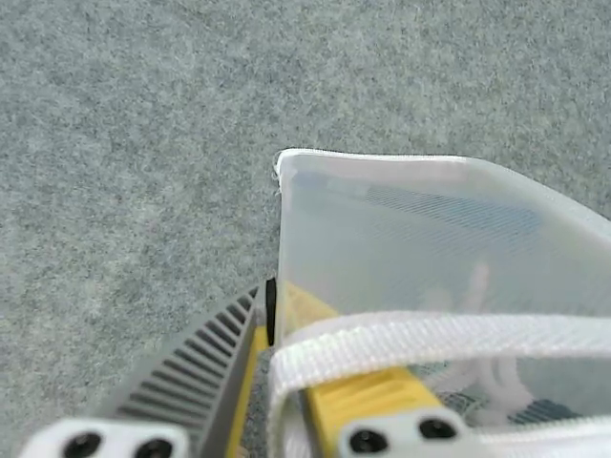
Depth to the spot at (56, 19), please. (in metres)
~0.244m.
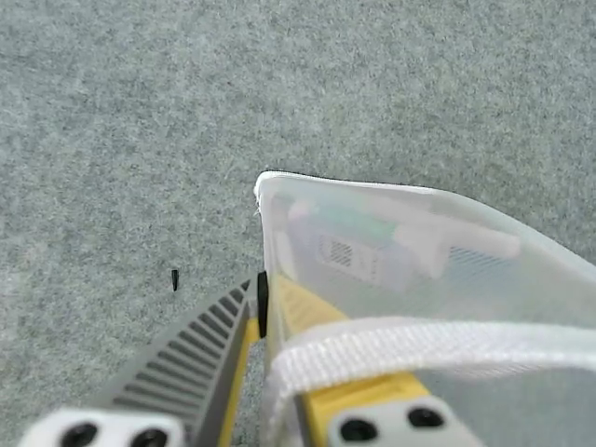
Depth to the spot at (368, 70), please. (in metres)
~0.286m.
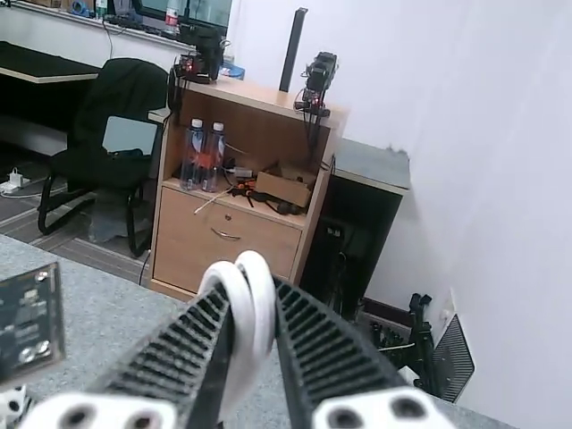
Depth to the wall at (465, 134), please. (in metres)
~1.538m.
